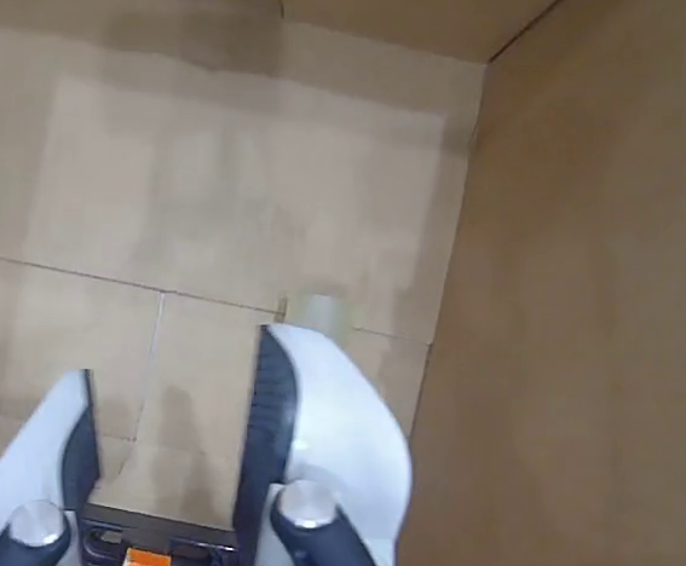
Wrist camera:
### Is the box floor near 179,183 at less than 0.5 m from the camera?
A) No B) Yes
B)

### Find the distance between pixel 586,322 and the camera.
A) 0.706 m B) 0.213 m C) 1.286 m D) 0.388 m
B)

### How much distance separates the camera from pixel 549,524?
A) 0.298 m B) 0.204 m
B)

### Quick one: depth of pixel 178,504?
A) 0.092 m B) 0.147 m C) 0.237 m
C)

### Looking at this photo, what's the depth of pixel 463,61?
A) 0.294 m B) 0.077 m C) 0.150 m D) 0.039 m
A)

### what is distance of pixel 385,288 to the camera
A) 0.278 m B) 0.142 m
A)

### From this vantage point, how far off is pixel 277,146?
A) 0.466 m B) 0.261 m C) 0.832 m D) 0.146 m
B)

### How long would a straight line from pixel 463,61 to the box floor near 179,183 be?
A) 0.141 m B) 0.091 m
A)

